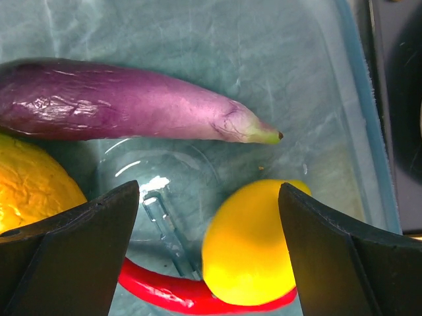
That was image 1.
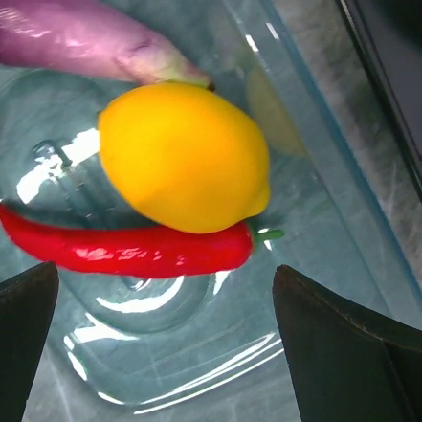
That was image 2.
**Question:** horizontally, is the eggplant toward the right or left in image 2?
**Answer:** Left

